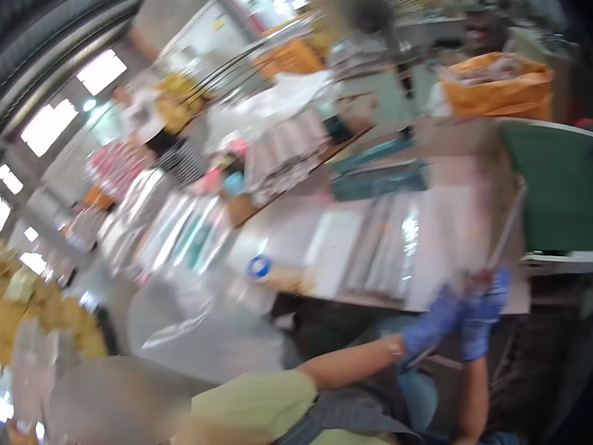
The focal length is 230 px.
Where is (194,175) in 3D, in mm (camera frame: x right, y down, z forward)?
(-603, -281, 1277)

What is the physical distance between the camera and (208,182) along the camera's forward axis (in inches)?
49.17

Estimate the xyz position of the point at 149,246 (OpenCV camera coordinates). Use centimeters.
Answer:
(-93.7, 16.6, 127.3)

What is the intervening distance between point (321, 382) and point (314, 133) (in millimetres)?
702

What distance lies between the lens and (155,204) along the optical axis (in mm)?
1575

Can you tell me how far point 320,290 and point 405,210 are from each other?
0.310 meters

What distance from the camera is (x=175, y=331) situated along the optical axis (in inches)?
17.84

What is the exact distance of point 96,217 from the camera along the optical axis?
4.722m

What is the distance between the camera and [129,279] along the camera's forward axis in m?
1.350

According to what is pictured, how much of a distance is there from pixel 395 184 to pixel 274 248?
0.422 m

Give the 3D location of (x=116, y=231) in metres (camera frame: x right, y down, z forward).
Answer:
(-1.659, 0.109, 1.685)

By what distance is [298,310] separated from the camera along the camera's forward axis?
994 mm

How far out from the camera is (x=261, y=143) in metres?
0.849

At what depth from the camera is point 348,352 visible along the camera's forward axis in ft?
1.025

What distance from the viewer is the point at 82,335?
5.947 feet
